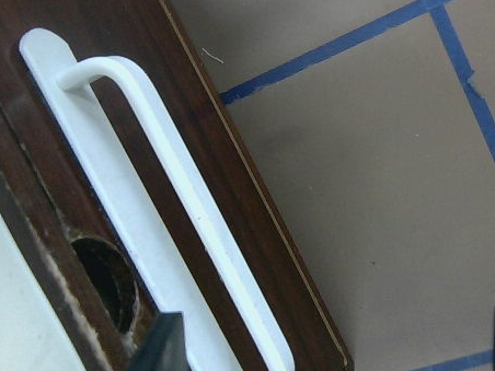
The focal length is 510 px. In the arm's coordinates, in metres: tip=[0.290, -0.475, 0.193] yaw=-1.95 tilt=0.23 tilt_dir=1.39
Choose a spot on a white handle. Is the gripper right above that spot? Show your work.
White handle: pixel (62, 79)
Going straight down, the gripper lands at: (379, 178)
Error right in the picture ≈ -0.117 m
Error up in the picture ≈ 0.076 m
Picture right, in the arm's axes = (cos(yaw), sin(yaw)) = (cos(-1.95), sin(-1.95)) = (-0.370, -0.929)
Picture up, in the arm's axes = (-sin(yaw), cos(yaw)) = (0.929, -0.370)
Move = error right * picture right + error up * picture up = -0.117 * (-0.370, -0.929) + 0.076 * (0.929, -0.370) = (0.114, 0.081) m
New position = tip + move = (0.290, -0.475) + (0.114, 0.081) = (0.404, -0.394) m
Length of the move = sqrt(0.114^2 + 0.081^2) = 0.140 m
Lined up (within 0.02 m)? 0.140 >= 0.02, so no
